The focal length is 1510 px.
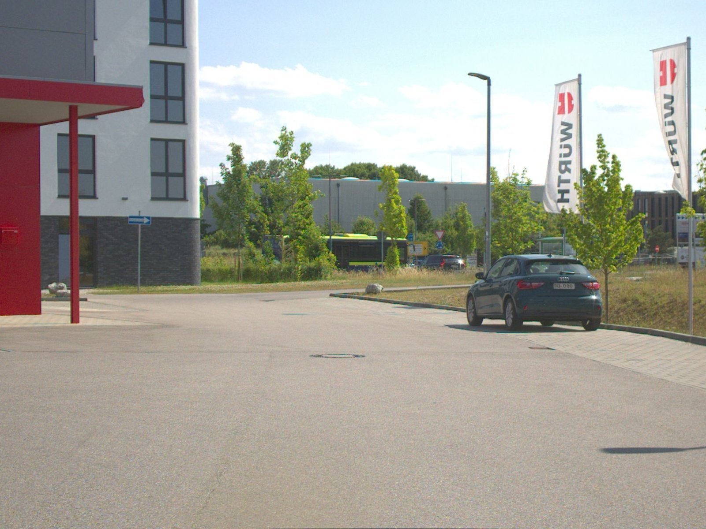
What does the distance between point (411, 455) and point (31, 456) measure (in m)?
2.73

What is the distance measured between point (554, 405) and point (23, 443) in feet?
17.0

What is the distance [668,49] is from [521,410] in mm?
26385

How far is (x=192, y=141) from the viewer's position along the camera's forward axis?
209 feet

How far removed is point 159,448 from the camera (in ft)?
37.4

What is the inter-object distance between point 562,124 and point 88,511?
37.6 meters

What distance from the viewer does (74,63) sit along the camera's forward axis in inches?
1103

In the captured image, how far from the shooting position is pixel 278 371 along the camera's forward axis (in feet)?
59.5

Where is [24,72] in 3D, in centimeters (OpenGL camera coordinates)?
(-595, 347, -2752)

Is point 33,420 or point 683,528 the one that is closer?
point 683,528

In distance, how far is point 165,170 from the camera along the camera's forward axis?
205ft

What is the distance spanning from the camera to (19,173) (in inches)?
1244

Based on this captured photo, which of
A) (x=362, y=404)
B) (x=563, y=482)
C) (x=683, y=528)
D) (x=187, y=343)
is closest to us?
(x=683, y=528)

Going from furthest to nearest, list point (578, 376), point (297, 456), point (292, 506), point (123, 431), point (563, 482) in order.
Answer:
point (578, 376)
point (123, 431)
point (297, 456)
point (563, 482)
point (292, 506)

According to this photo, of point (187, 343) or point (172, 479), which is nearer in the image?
point (172, 479)

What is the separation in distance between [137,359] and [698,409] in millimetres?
8482

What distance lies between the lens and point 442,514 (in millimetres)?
8525

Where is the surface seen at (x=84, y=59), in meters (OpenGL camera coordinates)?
(-4.99, 3.78, -28.17)

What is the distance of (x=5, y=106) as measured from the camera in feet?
93.5

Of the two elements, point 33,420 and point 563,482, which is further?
point 33,420

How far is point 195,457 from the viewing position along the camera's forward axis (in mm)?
10897

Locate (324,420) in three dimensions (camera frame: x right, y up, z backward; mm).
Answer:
(-247, -1345, -13129)

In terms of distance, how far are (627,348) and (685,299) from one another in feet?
70.8
